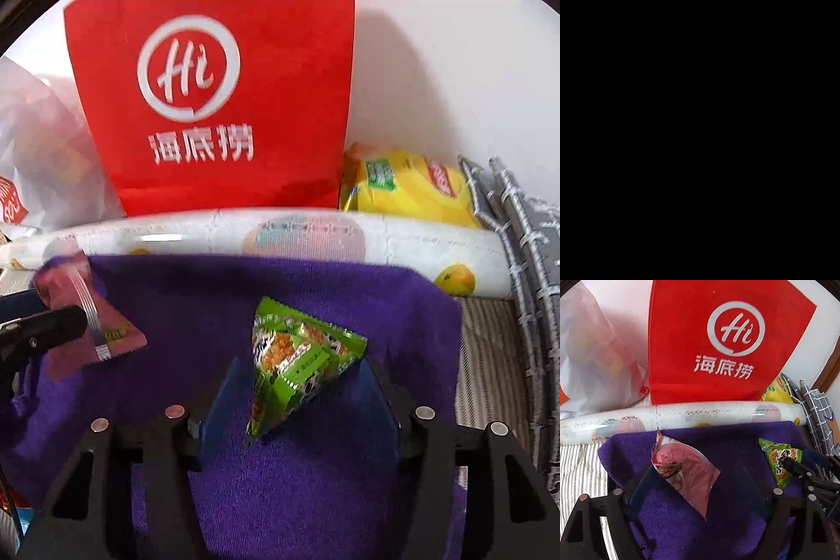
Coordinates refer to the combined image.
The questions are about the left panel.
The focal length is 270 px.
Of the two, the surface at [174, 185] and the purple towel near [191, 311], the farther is the surface at [174, 185].
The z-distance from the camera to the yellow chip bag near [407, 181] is 8.3 inches.
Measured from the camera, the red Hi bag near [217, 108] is 6.1 inches away.
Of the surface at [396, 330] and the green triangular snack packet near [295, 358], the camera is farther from the surface at [396, 330].
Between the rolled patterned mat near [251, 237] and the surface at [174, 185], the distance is 4.0 inches.
